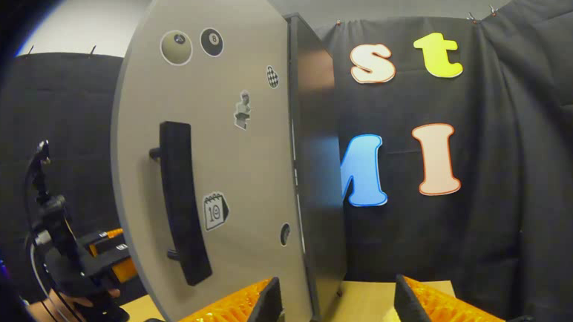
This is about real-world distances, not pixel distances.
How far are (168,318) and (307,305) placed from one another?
15.35 inches

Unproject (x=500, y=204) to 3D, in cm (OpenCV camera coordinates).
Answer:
(74.7, 15.8, 56.5)

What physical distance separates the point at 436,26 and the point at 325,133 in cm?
88.2

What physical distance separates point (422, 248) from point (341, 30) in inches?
46.04

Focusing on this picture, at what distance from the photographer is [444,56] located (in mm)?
746

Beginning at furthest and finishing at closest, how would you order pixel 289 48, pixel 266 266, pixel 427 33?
pixel 427 33 → pixel 289 48 → pixel 266 266

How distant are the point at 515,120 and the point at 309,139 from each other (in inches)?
30.60

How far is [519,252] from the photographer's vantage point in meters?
0.463

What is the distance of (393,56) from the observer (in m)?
0.847

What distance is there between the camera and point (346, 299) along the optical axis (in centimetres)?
63.3

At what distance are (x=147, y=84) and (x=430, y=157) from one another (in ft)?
2.759

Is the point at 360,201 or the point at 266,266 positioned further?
the point at 360,201

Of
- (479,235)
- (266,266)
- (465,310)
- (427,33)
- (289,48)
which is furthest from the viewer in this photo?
(427,33)

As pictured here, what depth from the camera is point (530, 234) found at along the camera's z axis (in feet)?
1.392

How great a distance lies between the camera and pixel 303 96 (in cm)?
48.5

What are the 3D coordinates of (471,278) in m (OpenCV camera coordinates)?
(0.693, 0.511, 0.589)

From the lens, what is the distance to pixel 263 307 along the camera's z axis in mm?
106

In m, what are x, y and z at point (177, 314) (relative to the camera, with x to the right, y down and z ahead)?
(-0.121, 0.164, 0.170)

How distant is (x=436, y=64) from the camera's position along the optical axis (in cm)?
76.1

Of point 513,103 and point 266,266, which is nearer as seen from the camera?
point 266,266

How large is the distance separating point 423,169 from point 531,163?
41.6 cm

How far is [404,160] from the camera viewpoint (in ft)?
2.511
